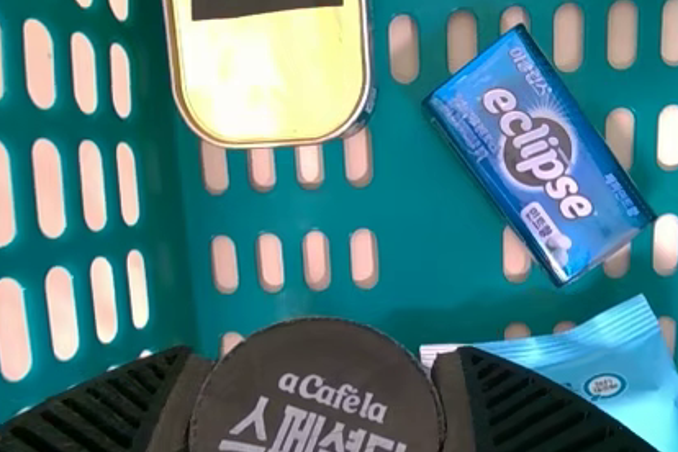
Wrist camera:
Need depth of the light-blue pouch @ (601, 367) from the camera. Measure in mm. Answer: 212 mm
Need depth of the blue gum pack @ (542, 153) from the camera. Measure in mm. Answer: 201 mm
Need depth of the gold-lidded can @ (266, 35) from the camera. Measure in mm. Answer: 174 mm
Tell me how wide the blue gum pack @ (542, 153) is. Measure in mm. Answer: 38 mm
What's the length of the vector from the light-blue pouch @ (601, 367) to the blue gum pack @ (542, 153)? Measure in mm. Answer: 73 mm
